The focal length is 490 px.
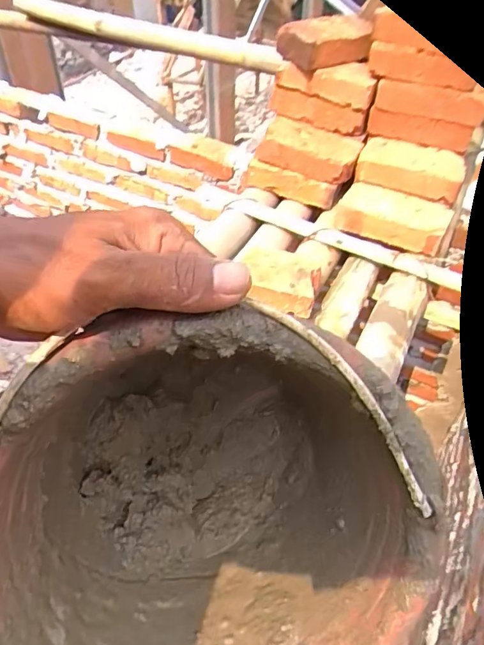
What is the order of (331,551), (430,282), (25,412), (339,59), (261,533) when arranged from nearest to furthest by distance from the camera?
1. (25,412)
2. (331,551)
3. (261,533)
4. (430,282)
5. (339,59)

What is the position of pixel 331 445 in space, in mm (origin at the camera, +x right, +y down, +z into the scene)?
(67, 91, 366)

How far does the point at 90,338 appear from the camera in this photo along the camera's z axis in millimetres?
224

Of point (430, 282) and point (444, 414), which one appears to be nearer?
point (430, 282)

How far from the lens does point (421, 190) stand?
750 millimetres

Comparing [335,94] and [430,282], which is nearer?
[430,282]

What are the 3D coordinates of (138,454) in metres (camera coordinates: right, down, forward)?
(-0.077, 0.098, 0.366)

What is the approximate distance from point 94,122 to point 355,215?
0.792 metres

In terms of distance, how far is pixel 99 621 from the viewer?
0.305 meters

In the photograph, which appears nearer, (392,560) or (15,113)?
(392,560)

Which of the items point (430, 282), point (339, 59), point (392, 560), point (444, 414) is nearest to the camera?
point (392, 560)

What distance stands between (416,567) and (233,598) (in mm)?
142

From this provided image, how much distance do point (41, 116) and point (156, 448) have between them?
1.112 meters

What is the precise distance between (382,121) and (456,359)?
0.552 meters

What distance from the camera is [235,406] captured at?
394 mm

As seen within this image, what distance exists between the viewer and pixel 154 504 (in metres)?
0.370

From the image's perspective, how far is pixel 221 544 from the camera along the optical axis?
1.256 ft

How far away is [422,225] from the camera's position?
0.710 metres

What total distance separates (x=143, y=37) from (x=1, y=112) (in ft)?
1.402

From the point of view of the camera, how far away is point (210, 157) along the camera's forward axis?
3.520ft

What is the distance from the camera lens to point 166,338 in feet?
0.739

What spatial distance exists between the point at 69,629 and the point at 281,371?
21.5 cm

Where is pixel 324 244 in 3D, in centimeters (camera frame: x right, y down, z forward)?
(12.3, -11.8, 74.0)
